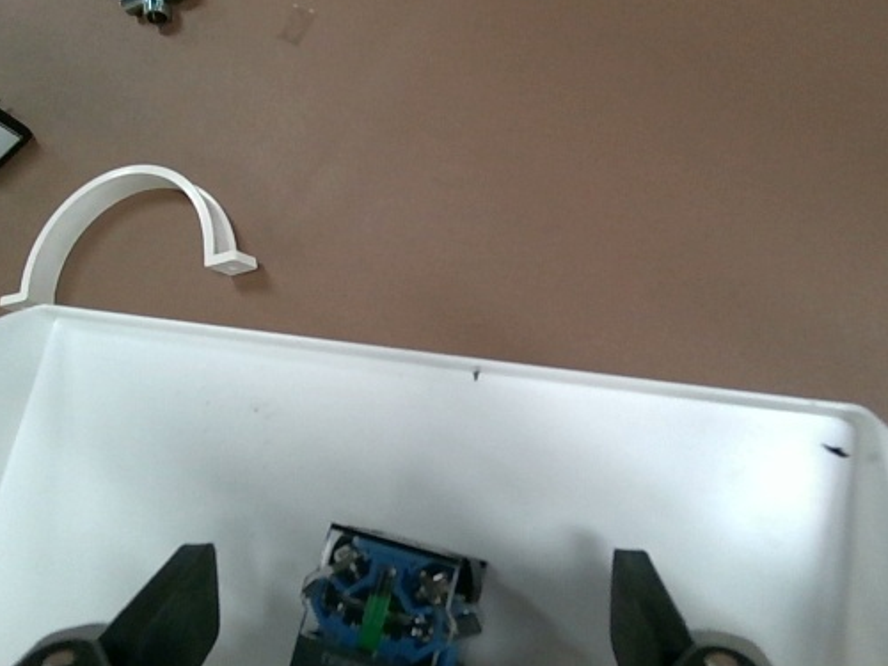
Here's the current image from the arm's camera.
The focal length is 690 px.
> how much to nudge the hand left or right for the button @ (382,618)
Answer in millimeters. A rough figure will do.
Left by 8 millimetres.
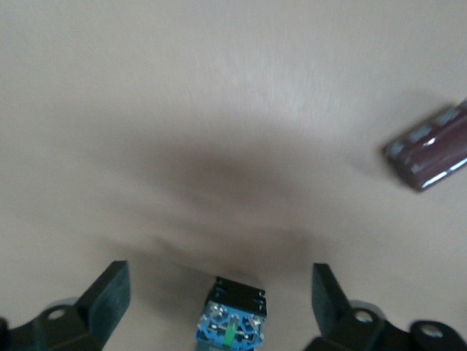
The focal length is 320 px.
> how much to nudge the hand left or right for the button @ (233,319)
Answer in millimeters. A rough figure will do.
Right by 5 millimetres.
